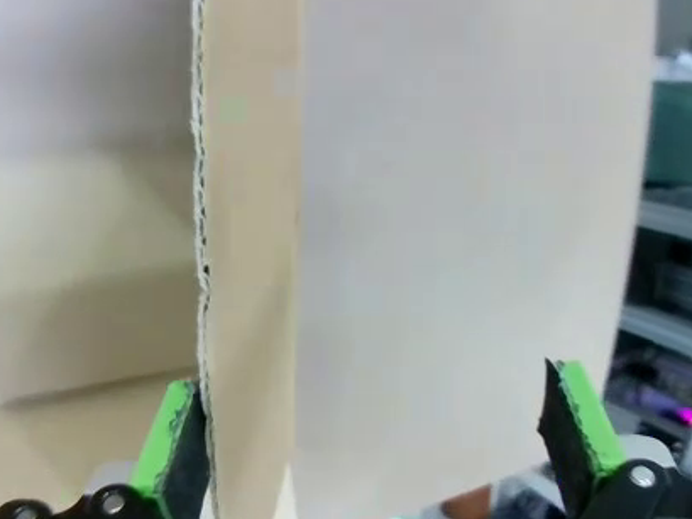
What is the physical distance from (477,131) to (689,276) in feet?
5.024

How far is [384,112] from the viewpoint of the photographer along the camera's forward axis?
0.378m

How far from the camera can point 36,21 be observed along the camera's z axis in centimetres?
25.9

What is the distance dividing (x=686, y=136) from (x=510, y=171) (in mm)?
1804

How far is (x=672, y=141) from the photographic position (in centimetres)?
183.3

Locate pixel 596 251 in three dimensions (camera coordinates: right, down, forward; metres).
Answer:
(0.226, -0.007, 0.528)

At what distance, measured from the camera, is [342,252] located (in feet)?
1.276

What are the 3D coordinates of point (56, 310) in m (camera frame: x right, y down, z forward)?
(-0.153, 0.027, 0.301)

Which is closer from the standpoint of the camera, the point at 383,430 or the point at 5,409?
the point at 5,409

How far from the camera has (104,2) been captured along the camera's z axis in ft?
0.899

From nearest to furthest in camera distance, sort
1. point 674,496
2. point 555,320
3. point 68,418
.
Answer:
point 674,496 → point 68,418 → point 555,320

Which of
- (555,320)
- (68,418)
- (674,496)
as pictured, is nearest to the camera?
(674,496)

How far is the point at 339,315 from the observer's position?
0.400m

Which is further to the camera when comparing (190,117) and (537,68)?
(537,68)

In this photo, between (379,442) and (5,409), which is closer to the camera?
(5,409)

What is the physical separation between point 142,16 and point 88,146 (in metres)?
0.072

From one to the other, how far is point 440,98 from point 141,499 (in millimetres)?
344

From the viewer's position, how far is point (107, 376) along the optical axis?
1.062ft

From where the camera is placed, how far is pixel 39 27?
0.855 feet

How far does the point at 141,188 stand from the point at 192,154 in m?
0.033

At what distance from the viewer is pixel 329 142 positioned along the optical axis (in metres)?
0.364

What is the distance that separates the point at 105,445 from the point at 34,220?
11.7 cm

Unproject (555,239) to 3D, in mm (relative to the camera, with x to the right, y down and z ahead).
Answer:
(174, -16, 492)
